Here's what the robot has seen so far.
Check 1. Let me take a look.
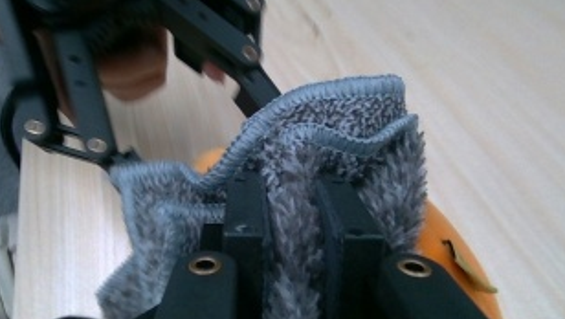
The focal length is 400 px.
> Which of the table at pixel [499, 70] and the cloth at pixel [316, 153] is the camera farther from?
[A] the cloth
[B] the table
[B]
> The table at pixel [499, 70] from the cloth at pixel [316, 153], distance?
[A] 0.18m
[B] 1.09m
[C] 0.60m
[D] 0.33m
[D]
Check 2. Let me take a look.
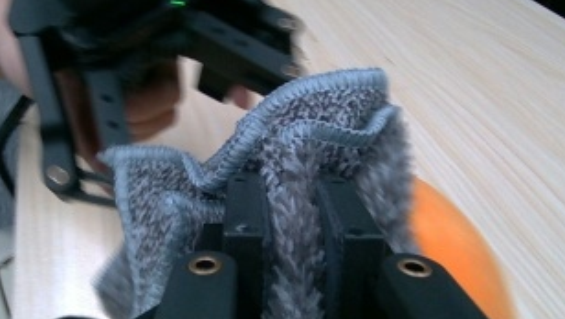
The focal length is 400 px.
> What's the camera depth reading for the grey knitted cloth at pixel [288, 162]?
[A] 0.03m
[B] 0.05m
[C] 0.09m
[C]
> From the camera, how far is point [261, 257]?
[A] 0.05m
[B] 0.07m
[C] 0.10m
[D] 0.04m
[B]
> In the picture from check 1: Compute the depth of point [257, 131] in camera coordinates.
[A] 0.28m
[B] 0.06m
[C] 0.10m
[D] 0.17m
[C]
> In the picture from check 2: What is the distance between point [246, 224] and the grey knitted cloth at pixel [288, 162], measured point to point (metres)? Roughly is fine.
0.02m
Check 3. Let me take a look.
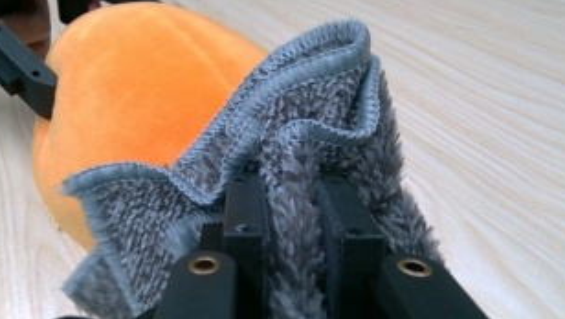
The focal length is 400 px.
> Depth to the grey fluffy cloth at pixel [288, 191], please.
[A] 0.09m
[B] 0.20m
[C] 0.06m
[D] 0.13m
[A]
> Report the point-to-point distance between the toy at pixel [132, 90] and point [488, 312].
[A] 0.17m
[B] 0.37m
[A]
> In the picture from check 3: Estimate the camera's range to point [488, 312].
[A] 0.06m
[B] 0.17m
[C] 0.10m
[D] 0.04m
[B]
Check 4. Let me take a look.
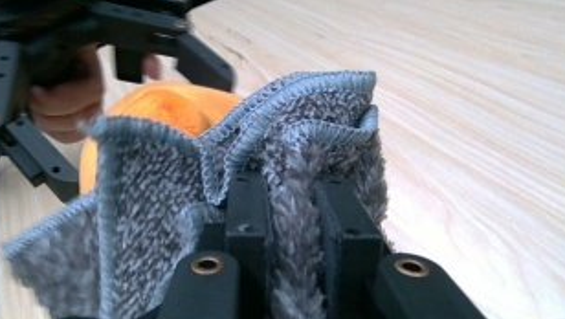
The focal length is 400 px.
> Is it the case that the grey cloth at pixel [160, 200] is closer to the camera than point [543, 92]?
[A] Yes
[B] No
[A]
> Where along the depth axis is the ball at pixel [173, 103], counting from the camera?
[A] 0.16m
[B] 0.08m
[A]
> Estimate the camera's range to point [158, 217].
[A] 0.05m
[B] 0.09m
[B]
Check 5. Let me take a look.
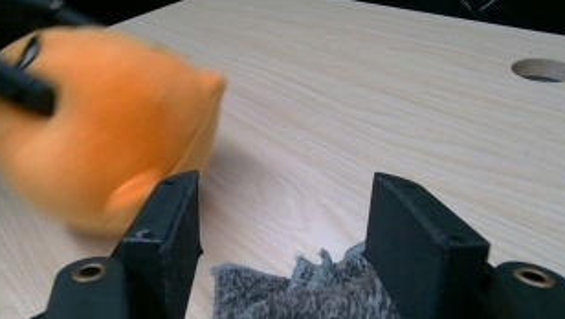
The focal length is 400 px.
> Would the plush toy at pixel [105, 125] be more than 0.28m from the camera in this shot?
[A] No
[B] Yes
[A]
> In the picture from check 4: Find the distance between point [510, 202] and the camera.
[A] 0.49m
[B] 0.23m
[B]
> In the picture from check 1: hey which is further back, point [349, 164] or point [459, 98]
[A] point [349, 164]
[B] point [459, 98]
[B]
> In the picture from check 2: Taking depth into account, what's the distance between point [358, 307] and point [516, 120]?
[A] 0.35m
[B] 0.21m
[A]
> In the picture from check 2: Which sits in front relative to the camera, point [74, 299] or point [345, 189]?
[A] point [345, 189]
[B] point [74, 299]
[A]
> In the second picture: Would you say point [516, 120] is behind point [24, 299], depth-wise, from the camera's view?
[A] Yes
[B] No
[A]
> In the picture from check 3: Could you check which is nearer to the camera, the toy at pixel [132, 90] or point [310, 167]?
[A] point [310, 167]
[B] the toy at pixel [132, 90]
[A]
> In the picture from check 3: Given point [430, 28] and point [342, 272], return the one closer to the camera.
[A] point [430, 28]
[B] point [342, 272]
[B]
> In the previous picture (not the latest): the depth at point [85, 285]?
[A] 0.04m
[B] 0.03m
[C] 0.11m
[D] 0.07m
[C]
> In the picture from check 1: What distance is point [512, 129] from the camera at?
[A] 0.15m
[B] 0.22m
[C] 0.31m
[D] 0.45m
[C]
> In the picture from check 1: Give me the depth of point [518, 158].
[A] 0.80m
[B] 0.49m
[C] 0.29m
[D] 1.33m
[C]
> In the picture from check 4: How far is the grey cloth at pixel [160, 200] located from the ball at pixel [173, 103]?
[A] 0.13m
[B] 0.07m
[B]
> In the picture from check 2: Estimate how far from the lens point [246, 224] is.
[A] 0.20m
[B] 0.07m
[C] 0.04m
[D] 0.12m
[B]
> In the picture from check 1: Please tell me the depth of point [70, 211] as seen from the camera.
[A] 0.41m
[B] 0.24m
[B]
